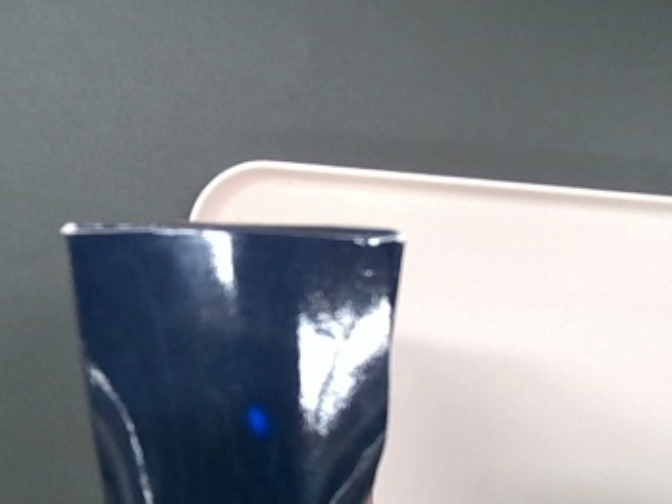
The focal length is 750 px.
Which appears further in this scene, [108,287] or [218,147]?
[218,147]

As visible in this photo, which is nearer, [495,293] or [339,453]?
[339,453]

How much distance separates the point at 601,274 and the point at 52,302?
0.783ft

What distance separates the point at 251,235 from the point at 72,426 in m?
0.276

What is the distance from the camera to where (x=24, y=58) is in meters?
0.331

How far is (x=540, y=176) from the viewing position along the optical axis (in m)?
0.325

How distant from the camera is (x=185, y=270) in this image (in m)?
0.080

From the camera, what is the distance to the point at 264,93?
0.329 meters

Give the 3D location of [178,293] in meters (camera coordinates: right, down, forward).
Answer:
(-0.017, 0.005, 0.080)

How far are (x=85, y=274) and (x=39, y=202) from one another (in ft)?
0.880

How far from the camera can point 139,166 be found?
328mm

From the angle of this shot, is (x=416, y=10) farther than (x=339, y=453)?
Yes

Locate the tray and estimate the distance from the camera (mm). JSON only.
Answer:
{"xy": [657, 410], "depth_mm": 318}

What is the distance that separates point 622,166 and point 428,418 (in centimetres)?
13.6

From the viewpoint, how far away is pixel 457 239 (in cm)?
32.2

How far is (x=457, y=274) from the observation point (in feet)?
1.055

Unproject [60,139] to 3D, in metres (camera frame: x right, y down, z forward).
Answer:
(-0.121, -0.049, 0.329)

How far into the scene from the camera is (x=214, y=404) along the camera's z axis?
3.15 inches

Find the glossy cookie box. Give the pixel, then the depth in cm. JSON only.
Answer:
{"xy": [235, 447], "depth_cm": 8.0}
